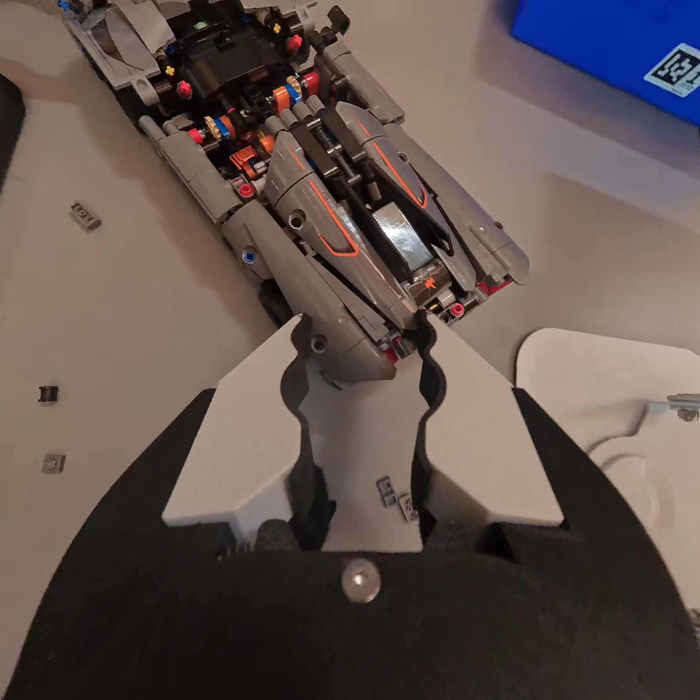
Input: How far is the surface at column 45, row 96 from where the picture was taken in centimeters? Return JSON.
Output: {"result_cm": 21.1}
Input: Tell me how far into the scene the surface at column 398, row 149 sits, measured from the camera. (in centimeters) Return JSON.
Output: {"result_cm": 17.0}
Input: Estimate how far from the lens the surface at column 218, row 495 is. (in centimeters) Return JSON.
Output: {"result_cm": 6.6}
